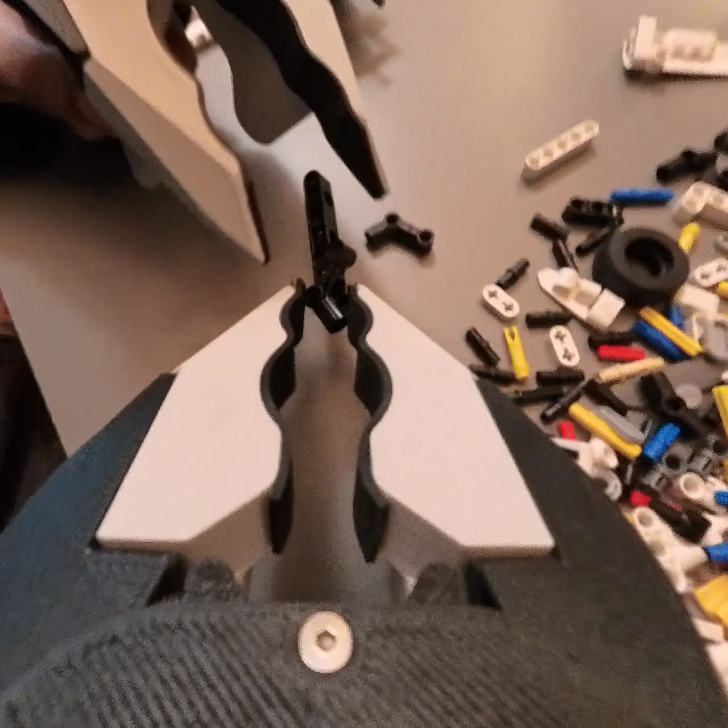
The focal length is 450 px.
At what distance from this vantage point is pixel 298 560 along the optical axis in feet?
0.511

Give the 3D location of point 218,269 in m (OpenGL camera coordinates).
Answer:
(-0.064, 0.042, -0.189)

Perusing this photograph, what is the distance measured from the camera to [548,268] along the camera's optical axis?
192 mm

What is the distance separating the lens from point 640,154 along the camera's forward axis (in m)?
0.210

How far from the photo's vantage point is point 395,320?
0.372ft

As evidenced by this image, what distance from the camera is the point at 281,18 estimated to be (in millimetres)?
134

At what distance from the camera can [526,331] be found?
0.183 metres

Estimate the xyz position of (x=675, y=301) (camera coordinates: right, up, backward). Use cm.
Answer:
(11.7, 2.5, -18.2)

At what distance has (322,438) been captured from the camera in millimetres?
168

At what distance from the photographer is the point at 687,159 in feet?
0.666

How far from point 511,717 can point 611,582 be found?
2.5 cm

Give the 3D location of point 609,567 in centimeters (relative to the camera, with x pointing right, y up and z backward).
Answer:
(3.2, -2.7, -6.7)

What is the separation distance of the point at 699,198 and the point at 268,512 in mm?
215

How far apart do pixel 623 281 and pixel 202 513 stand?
170mm

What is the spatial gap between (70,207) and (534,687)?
0.239 m

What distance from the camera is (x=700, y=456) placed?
0.163 m
